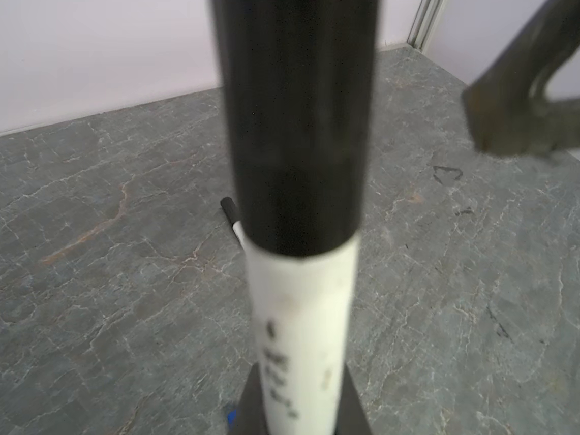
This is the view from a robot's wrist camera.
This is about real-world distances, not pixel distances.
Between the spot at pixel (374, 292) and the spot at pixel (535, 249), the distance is 8.4 inches.
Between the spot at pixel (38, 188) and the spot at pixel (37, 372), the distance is 7.3 inches.
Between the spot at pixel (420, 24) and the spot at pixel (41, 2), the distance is 26.9 inches.
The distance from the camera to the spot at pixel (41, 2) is 14.4 inches.
